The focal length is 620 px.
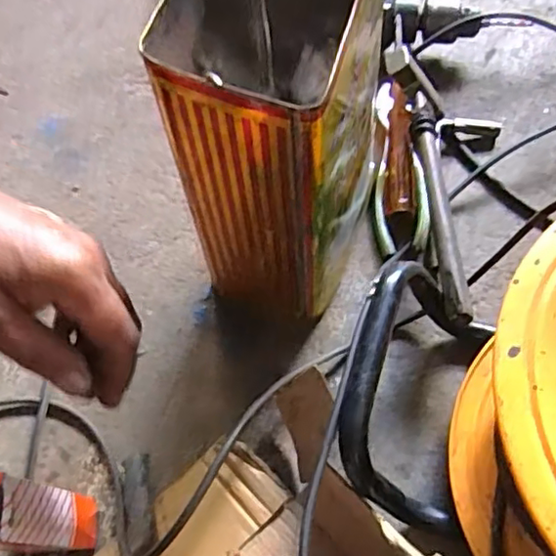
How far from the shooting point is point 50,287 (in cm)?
30.2

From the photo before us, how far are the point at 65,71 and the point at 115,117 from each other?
0.086 m

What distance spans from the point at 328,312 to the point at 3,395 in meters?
0.277

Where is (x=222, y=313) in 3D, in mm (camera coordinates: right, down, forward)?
(-47, 31, 538)

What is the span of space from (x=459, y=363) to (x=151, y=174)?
1.124 feet

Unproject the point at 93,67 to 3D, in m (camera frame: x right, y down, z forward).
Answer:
(-0.196, -0.224, 0.711)

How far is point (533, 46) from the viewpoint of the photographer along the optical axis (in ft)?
2.190

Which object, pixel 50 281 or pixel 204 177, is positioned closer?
pixel 50 281

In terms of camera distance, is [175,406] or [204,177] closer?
[204,177]

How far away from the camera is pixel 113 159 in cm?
63.6

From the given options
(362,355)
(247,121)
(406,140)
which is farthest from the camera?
(406,140)

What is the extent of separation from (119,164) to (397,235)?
280 millimetres

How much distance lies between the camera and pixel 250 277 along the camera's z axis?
49.2cm

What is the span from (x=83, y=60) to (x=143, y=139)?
123 mm

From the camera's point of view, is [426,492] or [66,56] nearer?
[426,492]

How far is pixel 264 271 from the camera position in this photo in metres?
0.474

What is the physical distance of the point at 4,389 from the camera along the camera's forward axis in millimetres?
528

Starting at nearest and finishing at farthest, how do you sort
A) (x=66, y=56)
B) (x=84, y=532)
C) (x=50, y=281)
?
(x=50, y=281) → (x=84, y=532) → (x=66, y=56)

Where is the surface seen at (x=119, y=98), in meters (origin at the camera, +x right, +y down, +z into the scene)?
(-0.163, -0.185, 0.684)

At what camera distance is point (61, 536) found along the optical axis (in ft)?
1.337

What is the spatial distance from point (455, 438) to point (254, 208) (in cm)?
22.2

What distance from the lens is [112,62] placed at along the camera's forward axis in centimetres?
71.3

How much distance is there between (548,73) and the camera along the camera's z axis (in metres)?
0.646
